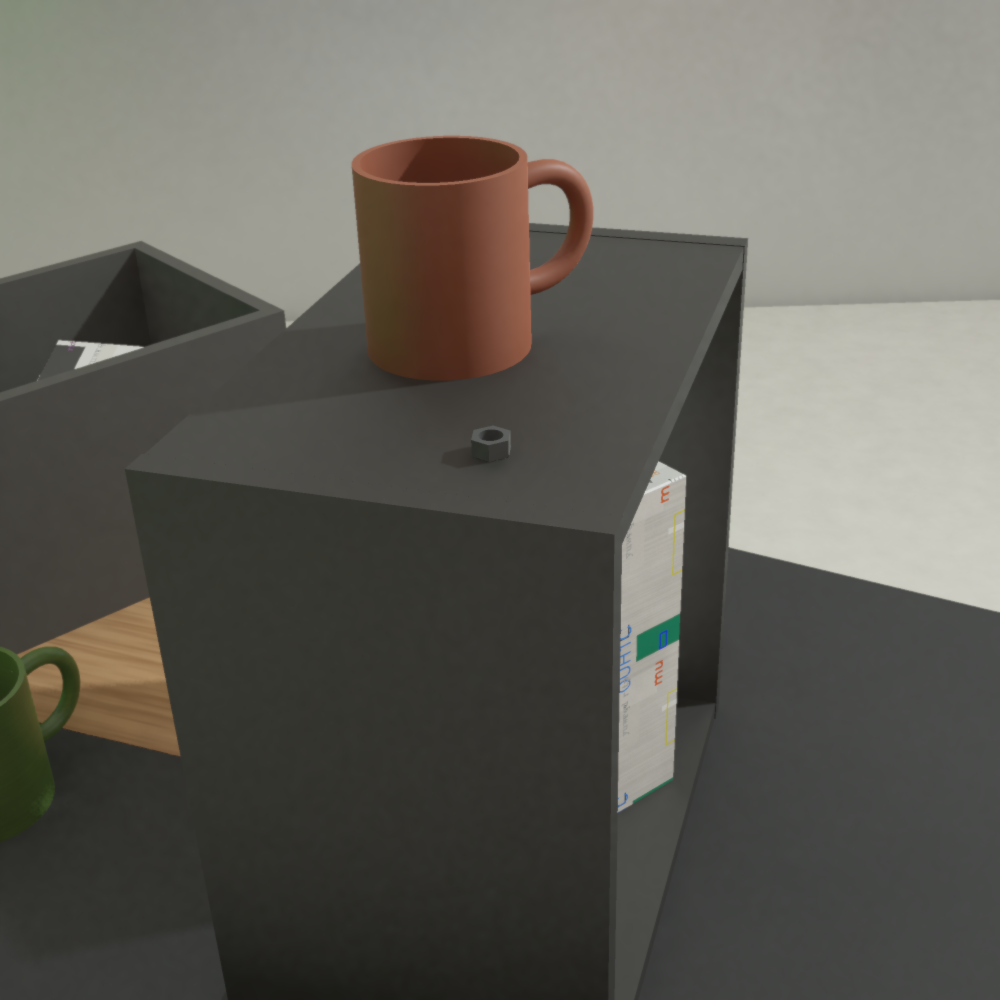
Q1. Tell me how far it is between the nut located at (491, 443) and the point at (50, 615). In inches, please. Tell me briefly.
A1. I get 19.9 in.

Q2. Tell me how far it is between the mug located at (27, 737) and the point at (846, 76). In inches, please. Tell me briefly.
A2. I get 125.8 in.

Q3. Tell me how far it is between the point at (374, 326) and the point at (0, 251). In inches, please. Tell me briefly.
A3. I get 136.1 in.

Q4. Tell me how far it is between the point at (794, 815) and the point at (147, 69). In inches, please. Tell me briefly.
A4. I get 124.9 in.

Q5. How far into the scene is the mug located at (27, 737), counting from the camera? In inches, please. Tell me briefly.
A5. Looks like 27.9 in.

